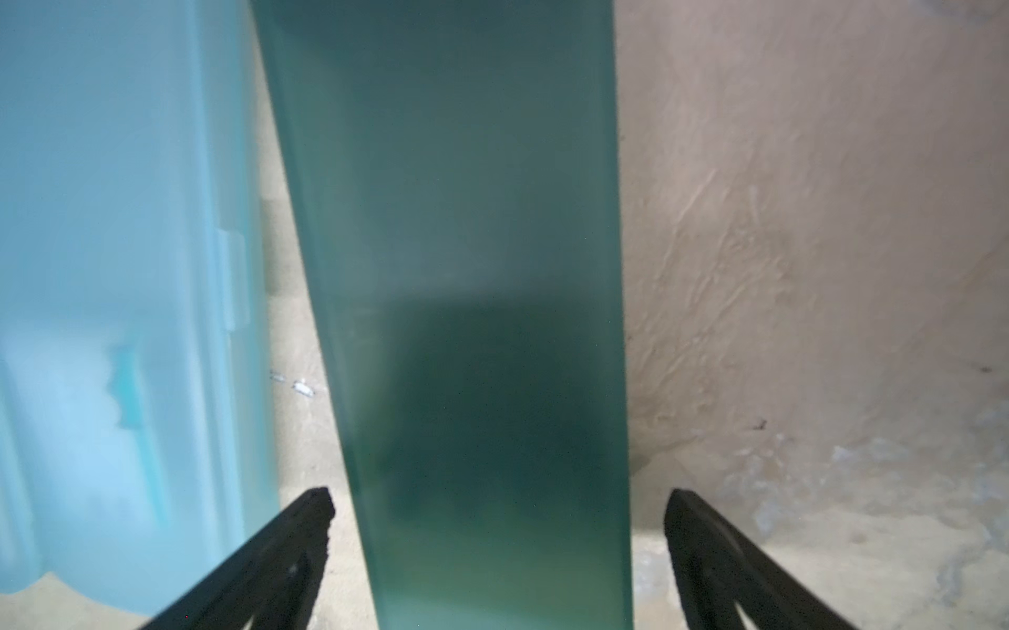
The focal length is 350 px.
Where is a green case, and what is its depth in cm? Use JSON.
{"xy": [446, 116], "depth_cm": 9.1}
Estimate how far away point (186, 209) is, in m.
0.09
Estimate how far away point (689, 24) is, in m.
0.08
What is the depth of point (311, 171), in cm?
9.9
